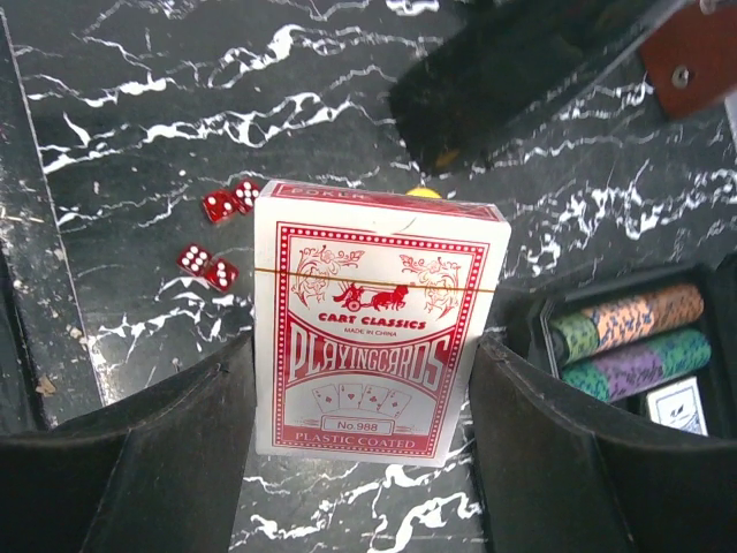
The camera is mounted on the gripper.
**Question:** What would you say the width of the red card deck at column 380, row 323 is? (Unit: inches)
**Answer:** 2.5

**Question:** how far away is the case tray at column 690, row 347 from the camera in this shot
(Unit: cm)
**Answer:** 41.4

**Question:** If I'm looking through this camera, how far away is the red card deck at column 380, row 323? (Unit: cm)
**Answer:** 12.8

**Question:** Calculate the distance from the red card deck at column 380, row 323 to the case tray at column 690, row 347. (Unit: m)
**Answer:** 0.414

